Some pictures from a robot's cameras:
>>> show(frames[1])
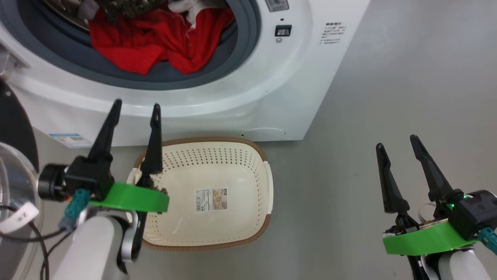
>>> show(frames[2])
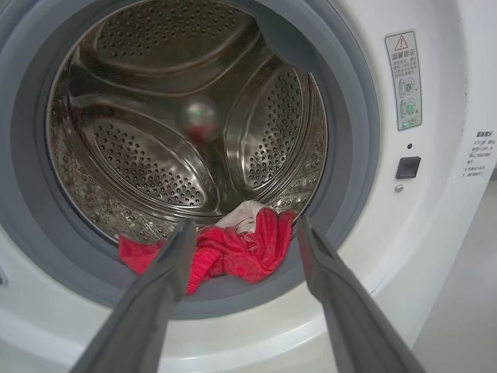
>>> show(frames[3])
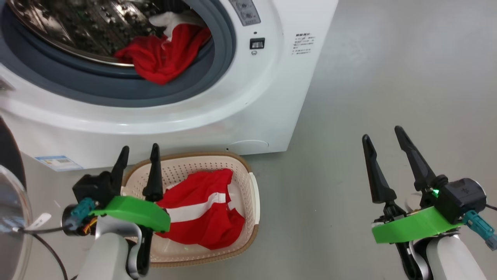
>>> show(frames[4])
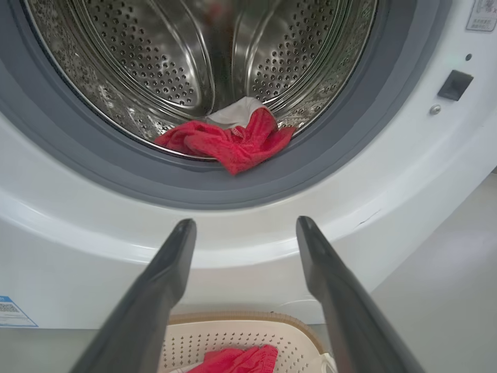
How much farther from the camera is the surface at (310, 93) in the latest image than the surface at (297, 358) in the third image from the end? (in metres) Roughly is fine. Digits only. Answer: 0.20
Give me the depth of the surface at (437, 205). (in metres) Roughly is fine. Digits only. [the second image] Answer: 0.26
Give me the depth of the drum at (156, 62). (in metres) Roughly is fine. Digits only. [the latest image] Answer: 0.52
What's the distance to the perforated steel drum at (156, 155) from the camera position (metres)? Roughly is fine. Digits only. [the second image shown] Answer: 0.58
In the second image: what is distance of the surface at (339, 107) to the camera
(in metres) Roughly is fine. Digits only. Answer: 0.22
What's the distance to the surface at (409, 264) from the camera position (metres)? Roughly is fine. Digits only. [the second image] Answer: 0.28
